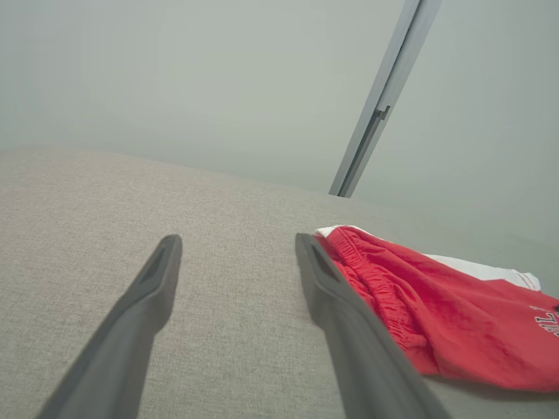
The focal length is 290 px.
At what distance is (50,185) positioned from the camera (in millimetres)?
315

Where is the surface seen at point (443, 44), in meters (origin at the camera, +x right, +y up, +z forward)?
(0.370, 0.374, 0.679)

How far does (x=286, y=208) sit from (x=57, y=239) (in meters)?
0.272

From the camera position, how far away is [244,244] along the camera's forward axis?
30.7 centimetres

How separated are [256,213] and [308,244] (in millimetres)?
275

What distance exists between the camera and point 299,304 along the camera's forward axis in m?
0.258

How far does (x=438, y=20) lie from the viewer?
2.146 ft

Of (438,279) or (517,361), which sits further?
(438,279)

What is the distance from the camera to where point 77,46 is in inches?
21.52

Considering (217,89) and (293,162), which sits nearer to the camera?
(217,89)

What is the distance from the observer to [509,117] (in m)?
0.772

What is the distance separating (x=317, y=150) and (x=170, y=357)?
2.126 ft

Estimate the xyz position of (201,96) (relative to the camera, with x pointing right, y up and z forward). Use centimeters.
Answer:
(-18.0, 26.1, 64.8)

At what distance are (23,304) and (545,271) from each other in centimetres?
65.3

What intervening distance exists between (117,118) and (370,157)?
650mm

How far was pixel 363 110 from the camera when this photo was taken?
2.384 ft

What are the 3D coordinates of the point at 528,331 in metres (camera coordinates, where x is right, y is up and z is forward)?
(0.216, -0.106, 0.271)

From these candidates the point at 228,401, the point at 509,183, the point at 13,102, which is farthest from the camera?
the point at 509,183

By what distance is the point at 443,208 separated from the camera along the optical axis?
898mm

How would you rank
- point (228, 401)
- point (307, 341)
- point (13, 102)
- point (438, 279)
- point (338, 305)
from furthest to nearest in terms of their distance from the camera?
point (13, 102)
point (438, 279)
point (307, 341)
point (228, 401)
point (338, 305)

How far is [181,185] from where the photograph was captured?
39.6cm

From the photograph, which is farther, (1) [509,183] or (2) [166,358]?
(1) [509,183]

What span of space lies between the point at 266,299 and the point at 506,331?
7.89 inches
